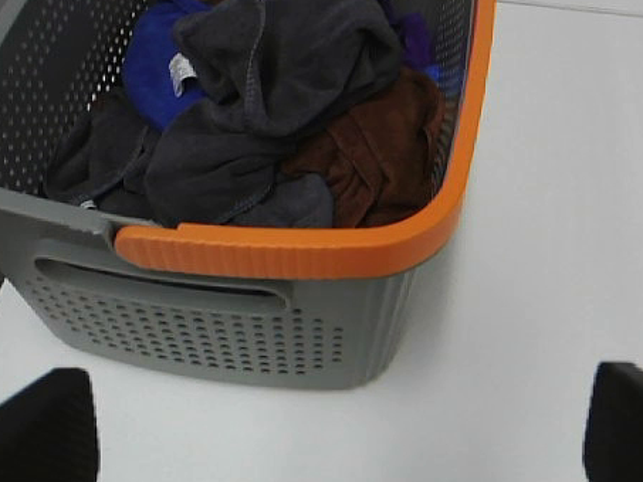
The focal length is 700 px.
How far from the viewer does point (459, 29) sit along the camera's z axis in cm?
44.1

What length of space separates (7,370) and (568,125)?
17.86 inches

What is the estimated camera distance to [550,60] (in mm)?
615

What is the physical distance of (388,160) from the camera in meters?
0.445

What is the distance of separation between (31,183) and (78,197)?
28 millimetres

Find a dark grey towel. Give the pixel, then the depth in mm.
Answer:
(288, 57), 459 mm

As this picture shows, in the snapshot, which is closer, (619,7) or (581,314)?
(581,314)

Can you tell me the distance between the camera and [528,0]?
0.661m

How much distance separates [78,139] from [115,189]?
0.159ft

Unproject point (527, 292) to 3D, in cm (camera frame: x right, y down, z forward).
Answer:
(14.3, 3.6, 48.3)

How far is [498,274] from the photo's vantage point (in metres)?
0.491

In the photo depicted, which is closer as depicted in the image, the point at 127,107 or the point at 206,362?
the point at 206,362

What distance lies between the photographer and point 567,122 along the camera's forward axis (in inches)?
22.56

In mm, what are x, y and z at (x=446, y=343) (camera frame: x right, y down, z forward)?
(82, 68, 461)

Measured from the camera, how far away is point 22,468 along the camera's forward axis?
9.6 cm

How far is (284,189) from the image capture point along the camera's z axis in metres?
0.452

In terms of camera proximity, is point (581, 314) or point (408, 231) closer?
point (408, 231)

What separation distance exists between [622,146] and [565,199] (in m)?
0.077
